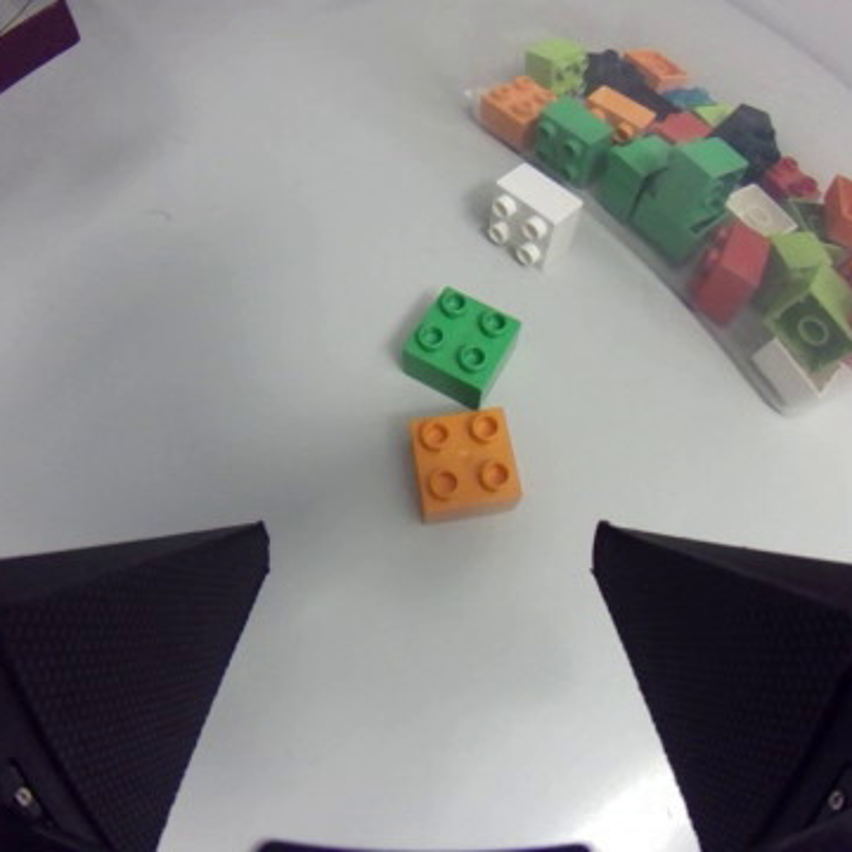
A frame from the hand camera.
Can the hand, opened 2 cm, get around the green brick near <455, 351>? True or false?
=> false
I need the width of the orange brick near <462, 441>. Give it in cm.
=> 3.1 cm
